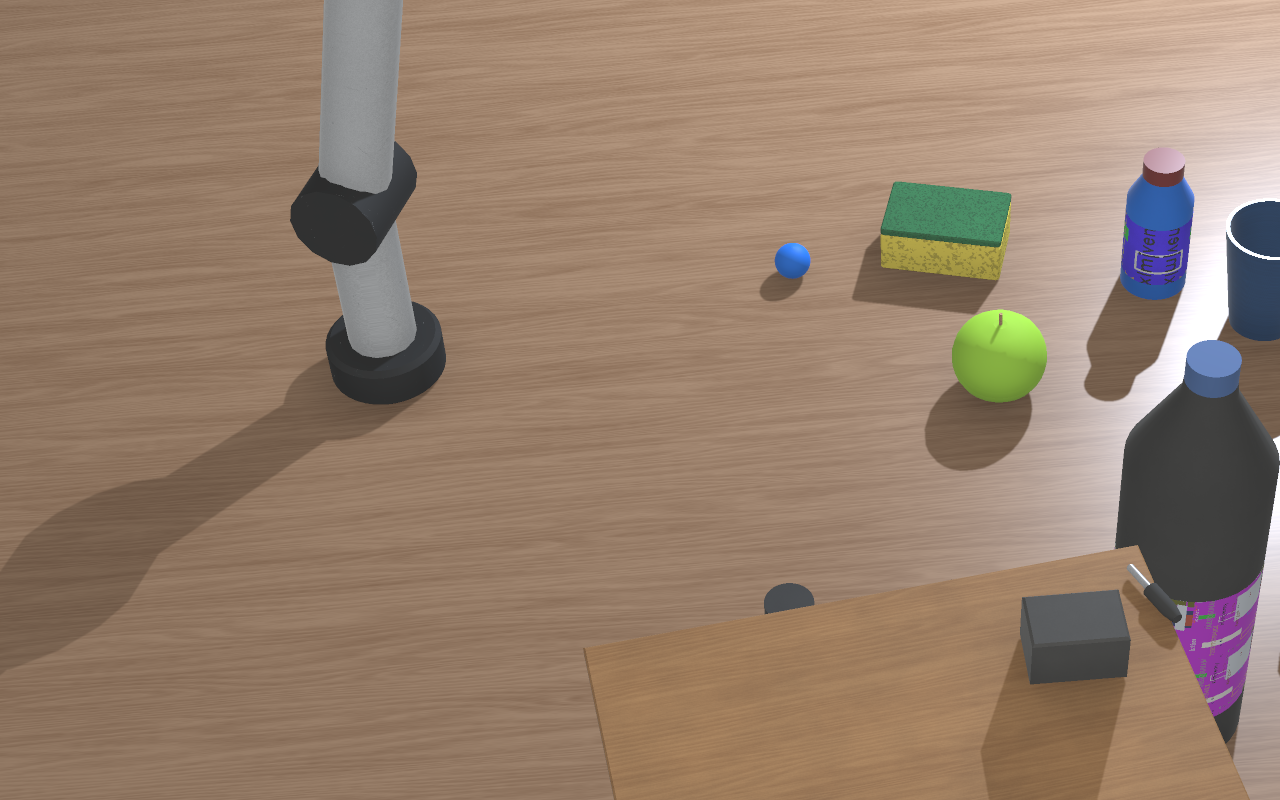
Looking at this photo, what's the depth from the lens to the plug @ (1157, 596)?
around 121 centimeters
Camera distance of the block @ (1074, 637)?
around 116 centimeters
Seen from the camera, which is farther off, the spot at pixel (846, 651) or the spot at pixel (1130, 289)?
the spot at pixel (1130, 289)
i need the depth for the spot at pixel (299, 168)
around 201 centimeters
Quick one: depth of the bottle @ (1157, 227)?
around 177 centimeters
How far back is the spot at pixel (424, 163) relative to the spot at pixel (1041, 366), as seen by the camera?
around 28 centimeters
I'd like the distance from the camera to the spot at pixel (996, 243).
around 182 centimeters
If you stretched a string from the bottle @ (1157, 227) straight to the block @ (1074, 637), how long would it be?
around 68 centimeters
